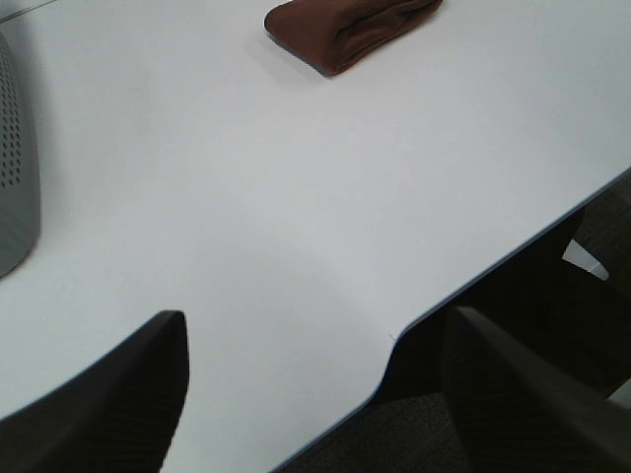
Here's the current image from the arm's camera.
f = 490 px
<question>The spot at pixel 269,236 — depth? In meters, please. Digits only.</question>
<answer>0.406</answer>
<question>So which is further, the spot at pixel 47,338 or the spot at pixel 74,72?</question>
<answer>spot at pixel 74,72</answer>
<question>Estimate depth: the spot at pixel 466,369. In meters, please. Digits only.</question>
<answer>0.105</answer>
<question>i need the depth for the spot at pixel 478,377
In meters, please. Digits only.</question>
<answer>0.099</answer>
